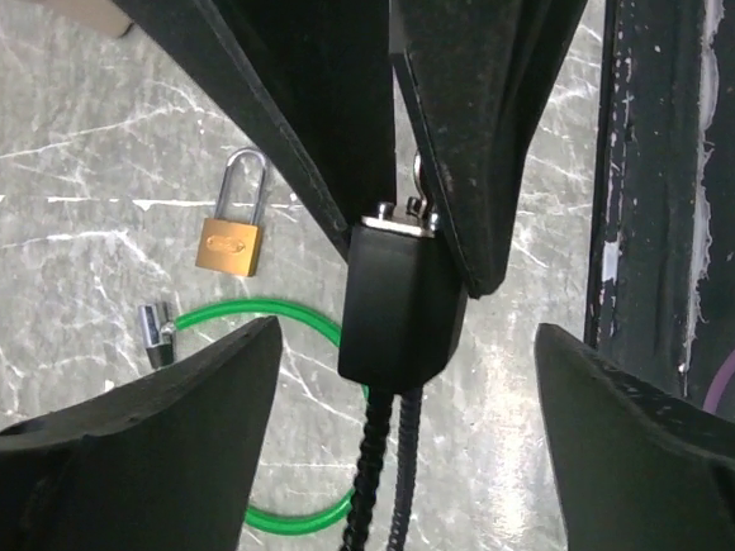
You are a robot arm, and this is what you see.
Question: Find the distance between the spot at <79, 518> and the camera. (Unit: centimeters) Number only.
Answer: 7.0

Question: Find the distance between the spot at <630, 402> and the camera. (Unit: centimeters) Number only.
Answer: 8.6

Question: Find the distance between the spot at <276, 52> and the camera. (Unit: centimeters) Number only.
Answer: 7.9

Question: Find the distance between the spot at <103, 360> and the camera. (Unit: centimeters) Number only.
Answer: 56.0

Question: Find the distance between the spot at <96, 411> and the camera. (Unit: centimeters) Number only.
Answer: 9.0

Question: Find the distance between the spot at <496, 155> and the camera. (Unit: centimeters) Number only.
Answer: 8.1

